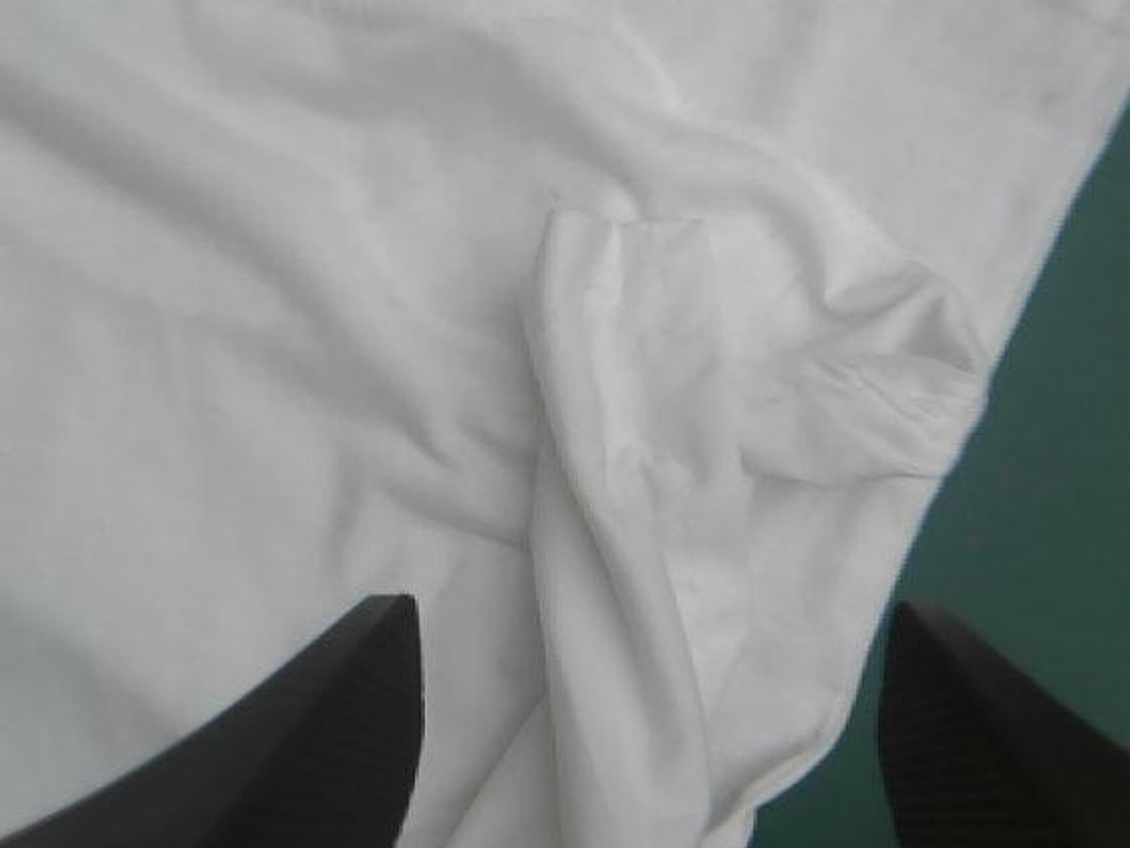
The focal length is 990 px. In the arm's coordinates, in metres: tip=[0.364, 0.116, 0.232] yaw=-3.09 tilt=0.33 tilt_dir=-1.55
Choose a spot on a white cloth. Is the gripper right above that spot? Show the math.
White cloth: at (490, 295)
Where the gripper would land: (638, 505)
Gap right in the picture ≈ -0.043 m
Gap up in the picture ≈ 0.058 m
Picture right, in the arm's axes = (cos(yaw), sin(yaw)) = (cos(-3.09), sin(-3.09)) = (-0.999, -0.052)
Picture up, in the arm's axes = (-sin(yaw), cos(yaw)) = (0.052, -0.999)
Move = gap right · picture right + gap up · picture up = -0.043 · (-0.999, -0.052) + 0.058 · (0.052, -0.999) = (0.046, -0.056) m
New position = tip + move = (0.364, 0.116) + (0.046, -0.056) = (0.410, 0.060) m
Length of the move = √(0.046² + (-0.056)²) = 0.072 m
Lined up (within 0.02 m)? 0.072 ≥ 0.02, so no
